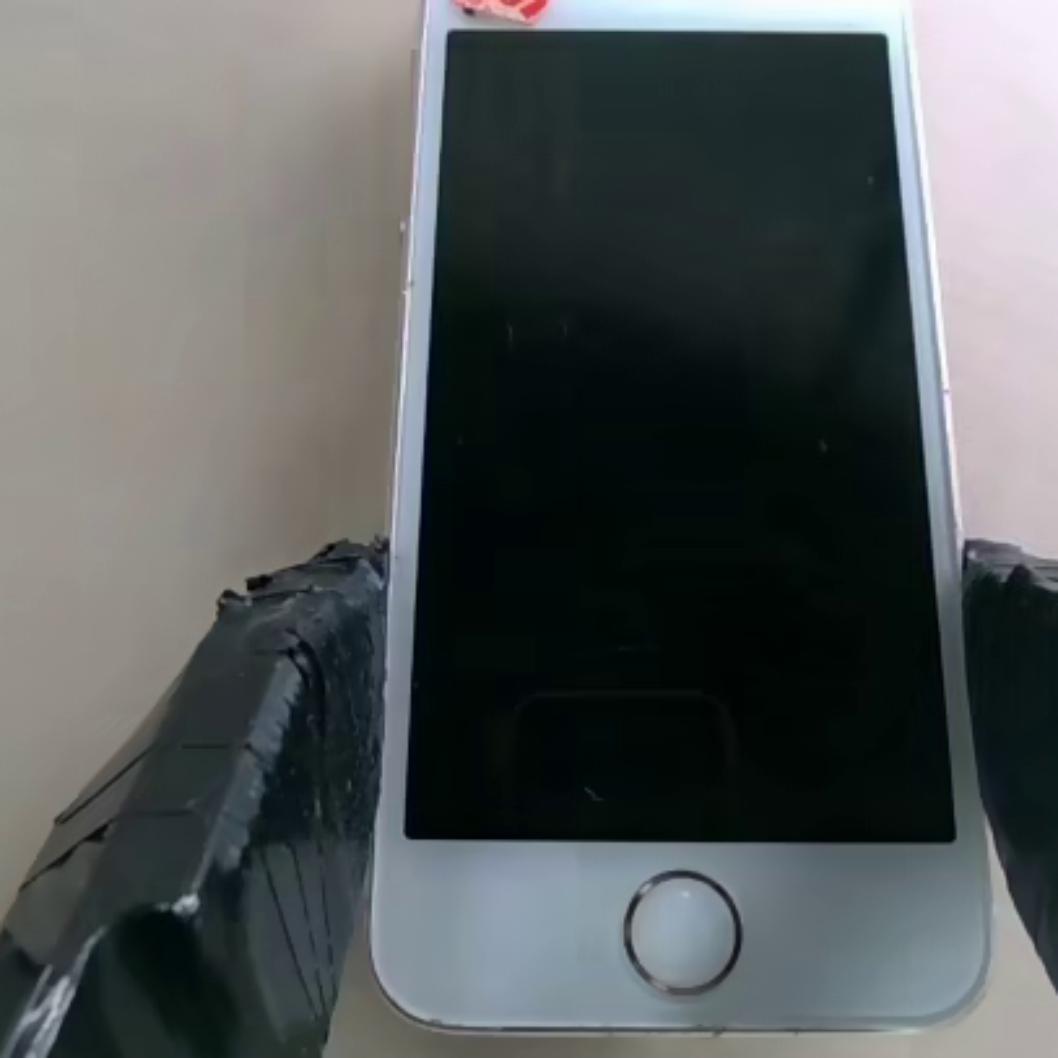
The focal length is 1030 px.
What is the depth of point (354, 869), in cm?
8.4
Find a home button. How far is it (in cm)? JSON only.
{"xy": [684, 934], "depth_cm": 8.7}
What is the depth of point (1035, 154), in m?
0.131
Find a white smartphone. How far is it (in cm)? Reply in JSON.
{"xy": [684, 807], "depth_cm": 8.9}
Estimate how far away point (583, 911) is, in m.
0.088
